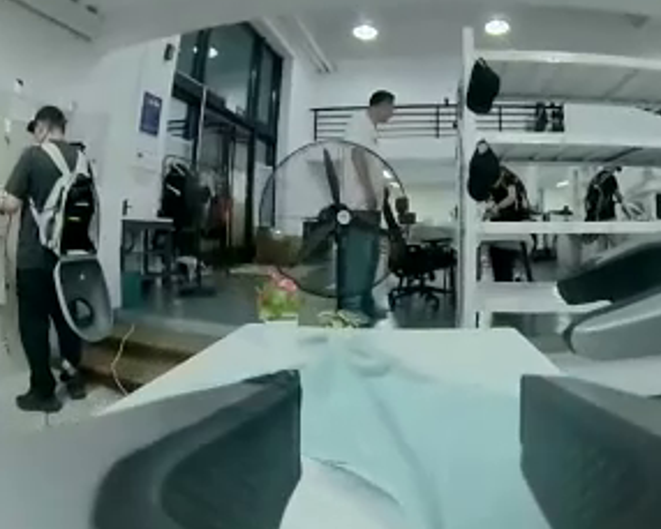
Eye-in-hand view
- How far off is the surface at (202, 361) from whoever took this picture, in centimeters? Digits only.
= 68.4
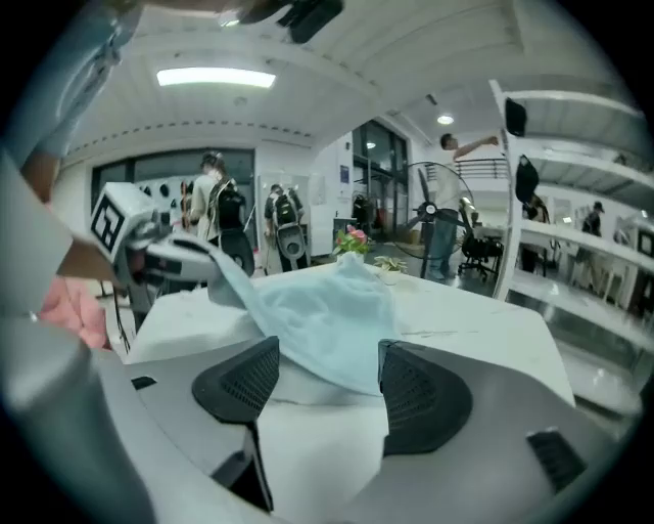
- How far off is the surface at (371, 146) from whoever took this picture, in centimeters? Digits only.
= 421.9
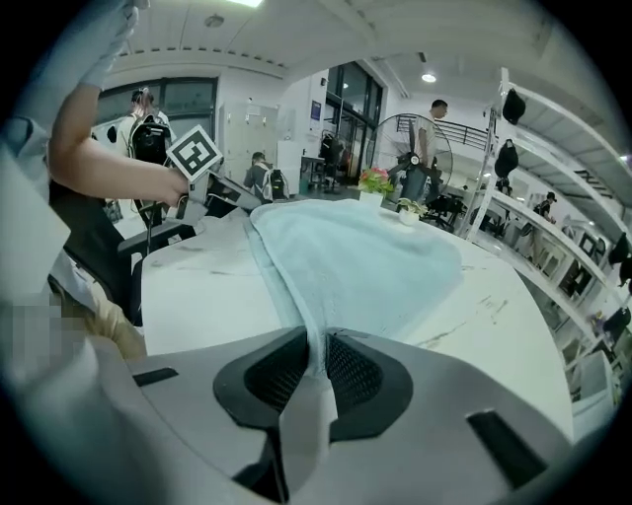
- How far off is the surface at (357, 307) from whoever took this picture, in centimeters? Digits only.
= 13.7
